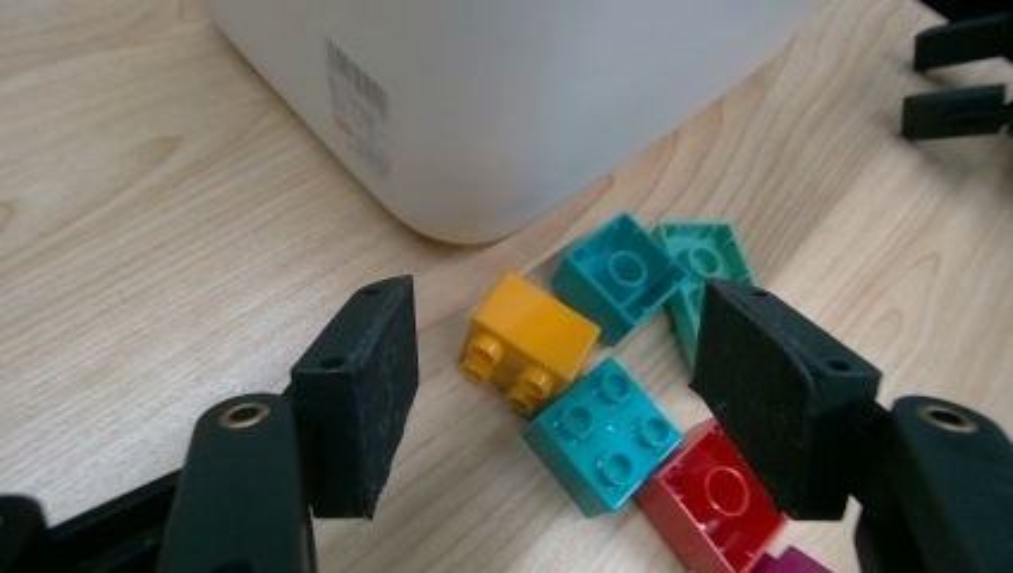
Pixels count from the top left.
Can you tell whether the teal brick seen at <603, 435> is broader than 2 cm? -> Yep
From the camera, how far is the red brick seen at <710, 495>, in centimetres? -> Roughly 14.6 cm.
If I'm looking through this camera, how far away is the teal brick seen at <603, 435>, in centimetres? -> Roughly 14.4 cm from the viewpoint.
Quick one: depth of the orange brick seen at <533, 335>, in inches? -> I'd estimate 5.5 in.
